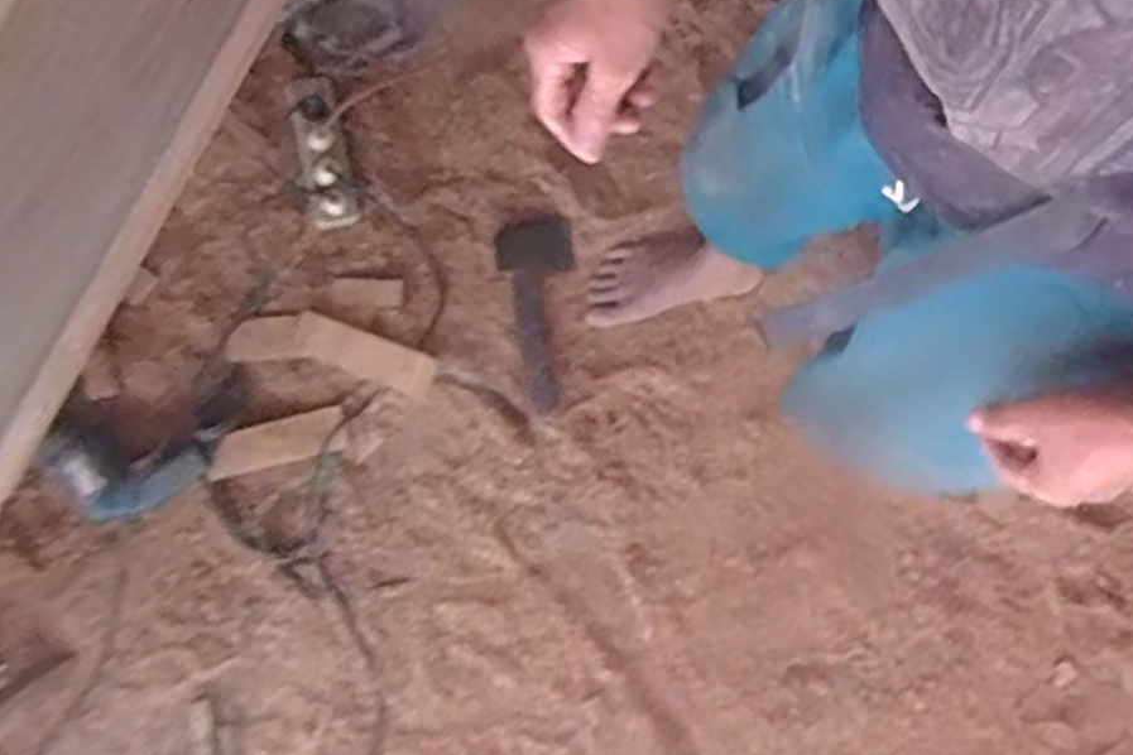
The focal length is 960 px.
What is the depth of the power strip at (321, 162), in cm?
131.9
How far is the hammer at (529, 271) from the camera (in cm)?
134.5
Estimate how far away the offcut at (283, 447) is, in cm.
130.6
